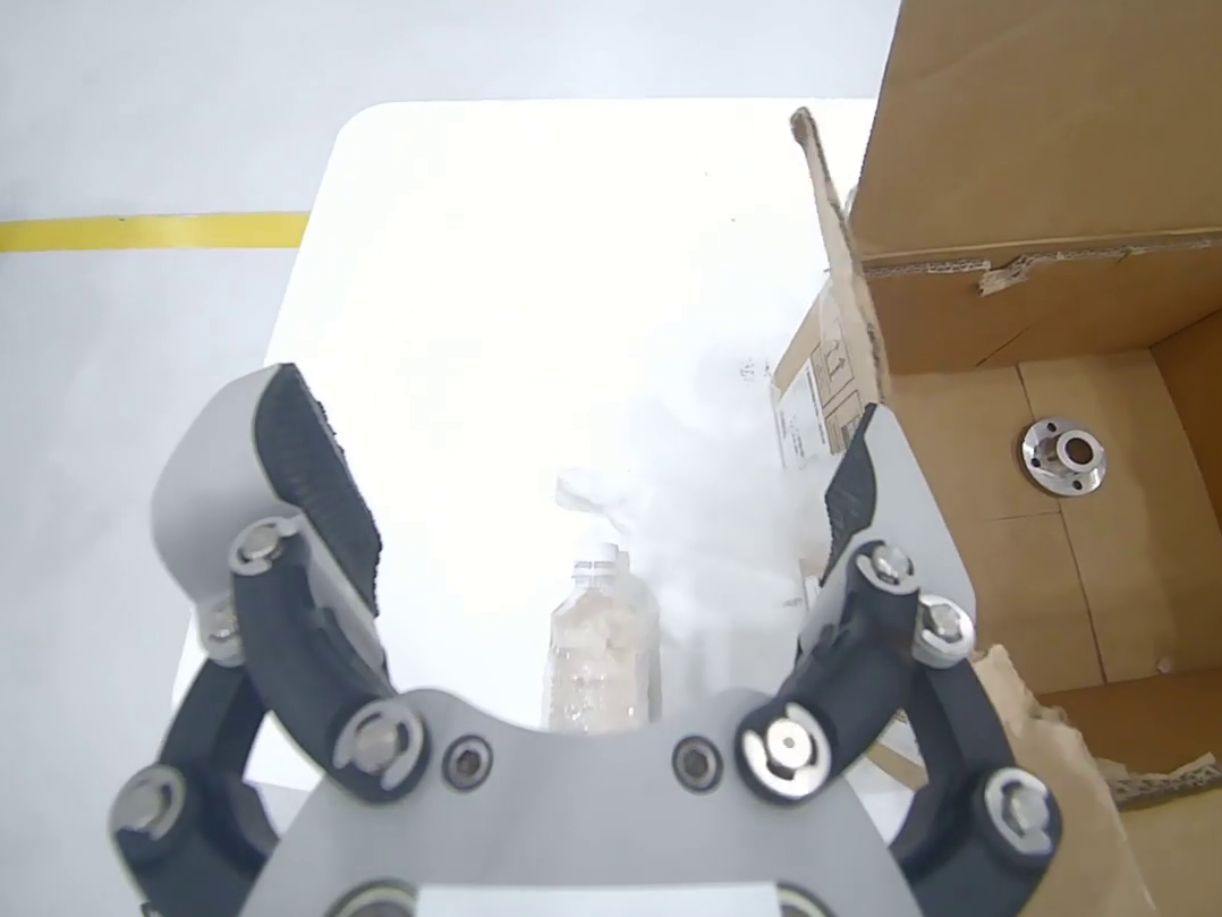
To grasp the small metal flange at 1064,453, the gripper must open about 59 mm.
